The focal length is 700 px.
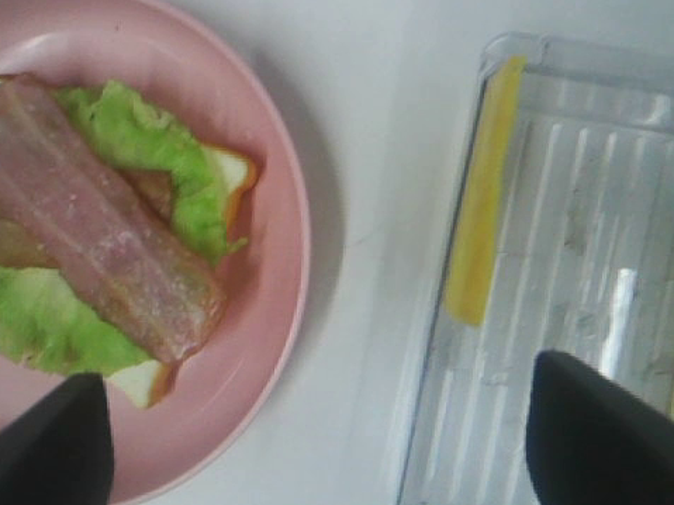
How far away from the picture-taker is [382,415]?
302mm

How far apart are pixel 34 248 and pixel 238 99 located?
100 millimetres

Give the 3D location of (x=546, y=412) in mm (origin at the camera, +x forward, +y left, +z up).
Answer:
(113, -33, -25)

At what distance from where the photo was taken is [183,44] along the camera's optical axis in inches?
11.02

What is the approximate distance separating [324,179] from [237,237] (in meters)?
0.045

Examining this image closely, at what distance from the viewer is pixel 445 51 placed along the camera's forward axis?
29.1 cm

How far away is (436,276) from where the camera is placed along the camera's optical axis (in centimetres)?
29.8

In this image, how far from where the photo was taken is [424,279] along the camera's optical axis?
0.978ft

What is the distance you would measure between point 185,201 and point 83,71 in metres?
0.079

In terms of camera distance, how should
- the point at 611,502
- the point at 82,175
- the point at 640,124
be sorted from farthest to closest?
the point at 640,124 → the point at 82,175 → the point at 611,502

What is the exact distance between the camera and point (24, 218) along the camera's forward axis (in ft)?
0.895

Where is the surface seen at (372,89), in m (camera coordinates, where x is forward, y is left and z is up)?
(0.294, -0.015, 0.068)

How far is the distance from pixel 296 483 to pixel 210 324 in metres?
0.086

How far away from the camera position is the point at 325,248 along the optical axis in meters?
0.300

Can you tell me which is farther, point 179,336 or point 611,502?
point 179,336

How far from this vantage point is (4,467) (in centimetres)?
8.5

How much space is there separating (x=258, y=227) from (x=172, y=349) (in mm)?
61

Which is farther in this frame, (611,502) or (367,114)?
(367,114)

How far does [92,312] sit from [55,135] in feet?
0.233

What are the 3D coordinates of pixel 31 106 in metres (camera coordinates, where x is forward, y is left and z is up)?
(0.268, 0.119, 0.057)

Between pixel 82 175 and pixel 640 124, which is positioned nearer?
pixel 82 175

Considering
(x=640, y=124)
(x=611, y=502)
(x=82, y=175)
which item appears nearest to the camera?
(x=611, y=502)

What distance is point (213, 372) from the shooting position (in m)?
0.300
